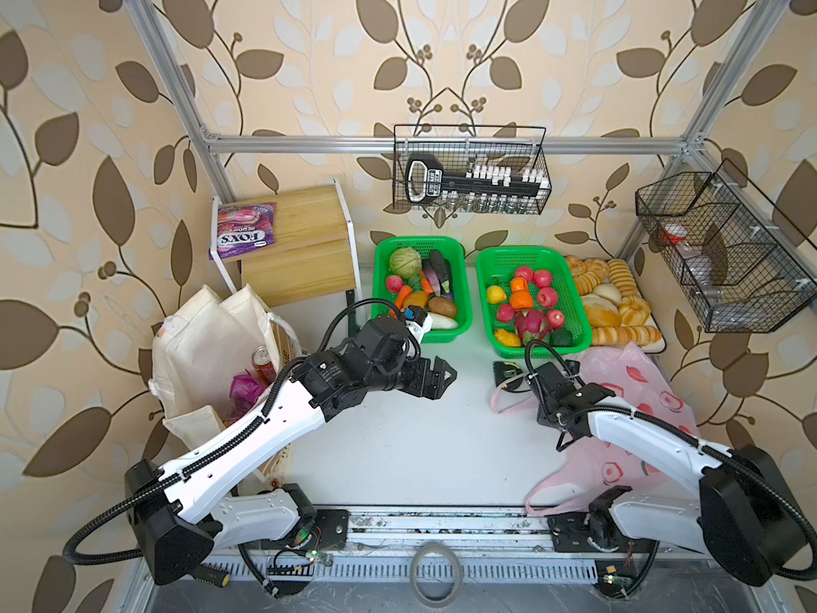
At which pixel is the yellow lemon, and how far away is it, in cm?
(495, 295), 109.1 cm
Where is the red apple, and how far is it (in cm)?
(548, 298), 106.8 cm
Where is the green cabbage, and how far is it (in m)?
(406, 261), 1.117 m
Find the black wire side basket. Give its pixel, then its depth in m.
(744, 267), 0.738 m
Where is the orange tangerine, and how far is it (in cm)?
(521, 299), 106.2 cm
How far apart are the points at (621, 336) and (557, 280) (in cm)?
23.0
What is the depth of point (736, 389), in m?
0.838
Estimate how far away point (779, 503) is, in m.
0.391
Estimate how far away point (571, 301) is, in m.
1.030
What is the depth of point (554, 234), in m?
1.170
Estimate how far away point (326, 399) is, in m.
0.471
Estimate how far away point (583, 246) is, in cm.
120.0
